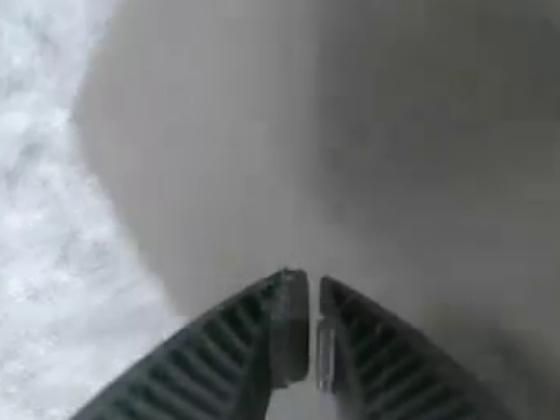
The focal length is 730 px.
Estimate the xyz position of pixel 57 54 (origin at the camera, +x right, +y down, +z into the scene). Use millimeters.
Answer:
(-56, -40, 192)

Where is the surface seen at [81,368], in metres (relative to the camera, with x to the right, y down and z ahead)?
(-0.060, 0.048, 0.235)

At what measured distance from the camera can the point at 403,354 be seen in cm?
10.8

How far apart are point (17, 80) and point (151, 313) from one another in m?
0.076

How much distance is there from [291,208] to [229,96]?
0.032m

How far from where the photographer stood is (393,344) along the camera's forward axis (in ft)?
0.362

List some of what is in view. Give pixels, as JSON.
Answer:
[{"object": "dark grey top shirt", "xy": [555, 77]}]

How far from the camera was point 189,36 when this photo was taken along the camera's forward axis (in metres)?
0.180

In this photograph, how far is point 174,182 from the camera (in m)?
0.198

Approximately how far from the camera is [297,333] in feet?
0.411

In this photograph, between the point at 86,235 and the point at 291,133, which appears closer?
the point at 291,133

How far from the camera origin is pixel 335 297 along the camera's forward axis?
4.95 inches

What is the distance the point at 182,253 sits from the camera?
211mm

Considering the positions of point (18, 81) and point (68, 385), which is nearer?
point (18, 81)

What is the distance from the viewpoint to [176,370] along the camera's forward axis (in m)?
0.107

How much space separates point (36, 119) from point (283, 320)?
11.1 centimetres

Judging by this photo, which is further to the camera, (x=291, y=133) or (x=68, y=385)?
(x=68, y=385)
